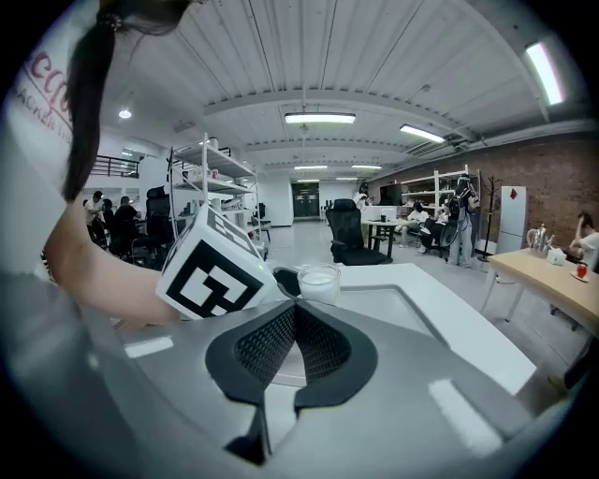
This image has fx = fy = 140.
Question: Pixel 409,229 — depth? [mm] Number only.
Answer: 2882

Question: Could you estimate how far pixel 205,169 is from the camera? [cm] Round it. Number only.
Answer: 128

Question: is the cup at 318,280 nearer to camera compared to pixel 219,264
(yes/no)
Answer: no

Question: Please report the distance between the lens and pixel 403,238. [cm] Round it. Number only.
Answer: 289

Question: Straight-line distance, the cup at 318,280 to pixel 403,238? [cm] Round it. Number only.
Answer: 366

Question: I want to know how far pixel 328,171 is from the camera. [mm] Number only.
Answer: 4466

